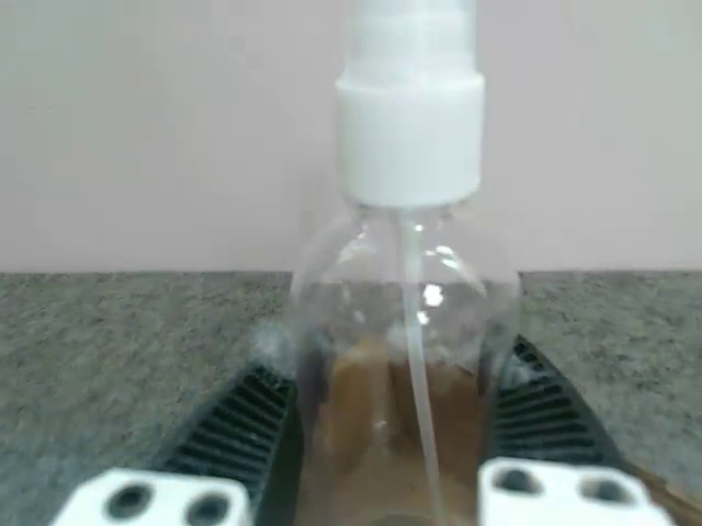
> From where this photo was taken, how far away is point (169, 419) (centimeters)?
18.8 centimeters
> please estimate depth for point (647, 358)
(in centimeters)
18.3 centimeters
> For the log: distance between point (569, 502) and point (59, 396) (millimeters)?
207 millimeters
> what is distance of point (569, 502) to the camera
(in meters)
0.070 meters
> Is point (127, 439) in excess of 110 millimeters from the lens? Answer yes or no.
yes
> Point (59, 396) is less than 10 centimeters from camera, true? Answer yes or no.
no
